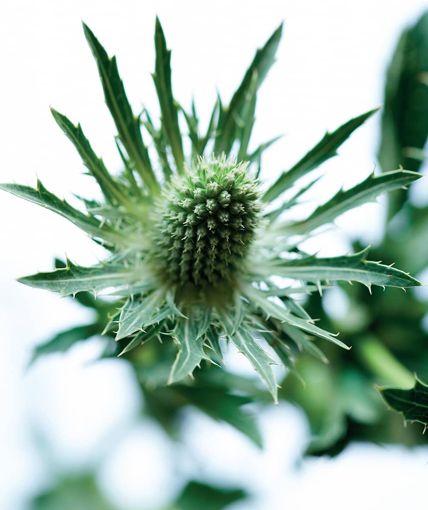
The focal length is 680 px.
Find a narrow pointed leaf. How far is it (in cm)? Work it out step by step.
Location: (121, 110)
Edges: (84, 24), (153, 191)
Size in the image = √((153 − 84)² + (191 − 24)²) = 181 px
Real size ≈ 3.0 cm
Depth = focal length × real size ÷ size in the image = 680 × 3.0 ÷ 181 = 11.3 cm
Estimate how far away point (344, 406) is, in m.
0.142
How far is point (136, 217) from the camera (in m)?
0.120
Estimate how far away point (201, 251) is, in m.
0.111
